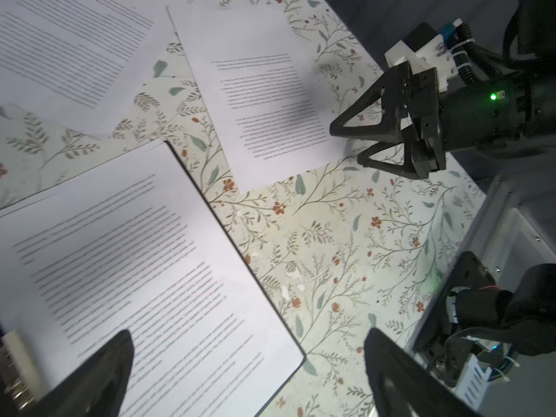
Figure out the three-component gripper-frame offset to the paper near x=264, y=97.
1: left by 0.031 metres / up by 0.069 metres / forward by 0.338 metres 2: right by 0.031 metres / up by 0.069 metres / forward by 0.338 metres 3: right by 0.031 metres / down by 0.069 metres / forward by 0.338 metres 4: left by 0.031 metres / down by 0.069 metres / forward by 0.338 metres
2
Figure out the three-component gripper-frame offset to the sheet near x=68, y=55.
1: left by 0.221 metres / up by 0.117 metres / forward by 0.284 metres 2: right by 0.221 metres / up by 0.117 metres / forward by 0.284 metres 3: left by 0.221 metres / down by 0.117 metres / forward by 0.284 metres 4: right by 0.221 metres / down by 0.117 metres / forward by 0.284 metres
1
